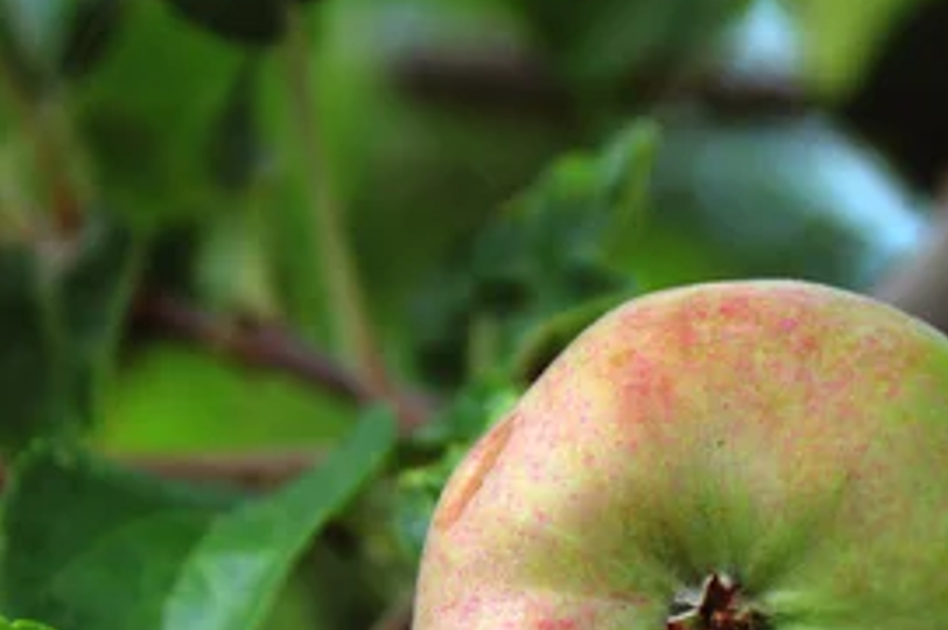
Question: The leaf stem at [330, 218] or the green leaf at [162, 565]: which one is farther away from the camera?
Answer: leaf stem

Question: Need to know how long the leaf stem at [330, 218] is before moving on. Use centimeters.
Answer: 5.3

